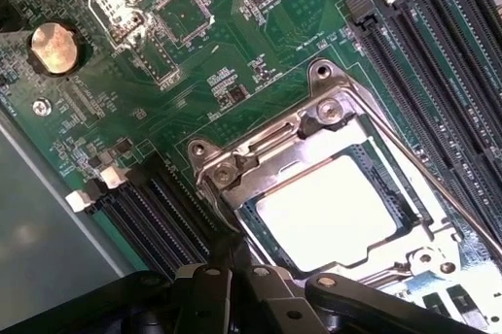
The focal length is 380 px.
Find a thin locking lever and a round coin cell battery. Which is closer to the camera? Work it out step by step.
Thin locking lever: pixel (437, 184), depth ≈ 11.9 cm
Round coin cell battery: pixel (54, 47), depth ≈ 14.8 cm
Comparison: 11.9 < 14.8
Closer to the camera: thin locking lever
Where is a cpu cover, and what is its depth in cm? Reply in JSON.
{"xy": [273, 155], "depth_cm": 14.3}
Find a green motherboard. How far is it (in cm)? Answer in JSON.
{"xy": [255, 24], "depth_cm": 13.6}
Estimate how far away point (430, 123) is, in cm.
12.9
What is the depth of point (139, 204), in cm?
16.5
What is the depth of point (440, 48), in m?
0.125
